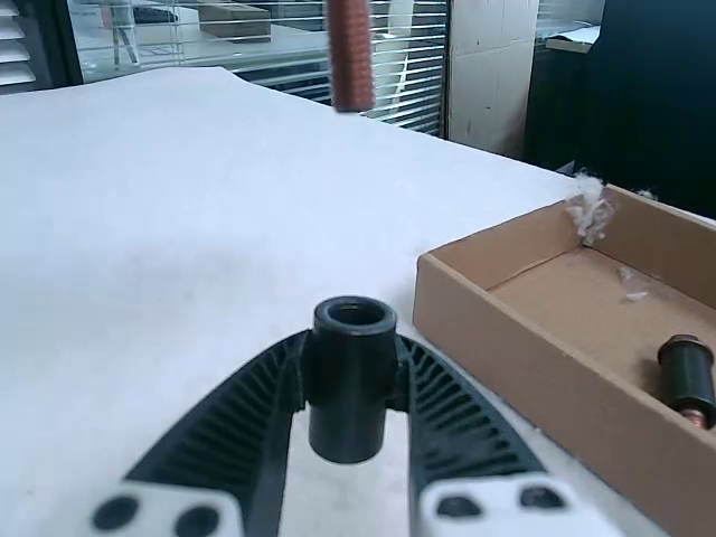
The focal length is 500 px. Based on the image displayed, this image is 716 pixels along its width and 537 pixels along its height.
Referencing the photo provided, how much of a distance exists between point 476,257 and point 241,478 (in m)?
0.186

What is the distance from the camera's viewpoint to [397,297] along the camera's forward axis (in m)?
0.278

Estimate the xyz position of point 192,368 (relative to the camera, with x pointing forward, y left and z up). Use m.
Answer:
(0.223, 0.078, -0.044)

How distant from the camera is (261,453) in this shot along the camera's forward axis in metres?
0.088

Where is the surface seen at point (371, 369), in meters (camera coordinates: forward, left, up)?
(0.116, 0.000, -0.023)

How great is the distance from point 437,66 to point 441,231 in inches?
35.11

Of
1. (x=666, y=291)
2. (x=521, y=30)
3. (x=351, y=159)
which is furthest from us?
(x=521, y=30)

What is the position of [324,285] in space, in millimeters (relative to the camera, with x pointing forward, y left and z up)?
(284, 25, -10)

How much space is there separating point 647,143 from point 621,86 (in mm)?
65

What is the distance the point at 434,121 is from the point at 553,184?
81.5 cm

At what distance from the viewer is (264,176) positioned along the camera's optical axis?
16.31 inches

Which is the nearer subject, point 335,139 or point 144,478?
point 144,478

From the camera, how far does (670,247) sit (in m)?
0.263

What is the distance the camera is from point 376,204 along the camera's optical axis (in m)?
0.373

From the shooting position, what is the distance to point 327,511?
0.557 ft

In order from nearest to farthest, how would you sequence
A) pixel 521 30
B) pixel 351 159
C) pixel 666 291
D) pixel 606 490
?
pixel 606 490
pixel 666 291
pixel 351 159
pixel 521 30

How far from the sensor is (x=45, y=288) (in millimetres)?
267

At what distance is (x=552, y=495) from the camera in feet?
0.252

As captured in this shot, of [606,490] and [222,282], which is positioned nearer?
[606,490]

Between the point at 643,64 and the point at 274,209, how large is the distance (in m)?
0.392

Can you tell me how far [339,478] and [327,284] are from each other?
124 mm

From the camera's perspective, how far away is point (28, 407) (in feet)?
0.652

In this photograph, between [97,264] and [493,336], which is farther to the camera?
[97,264]
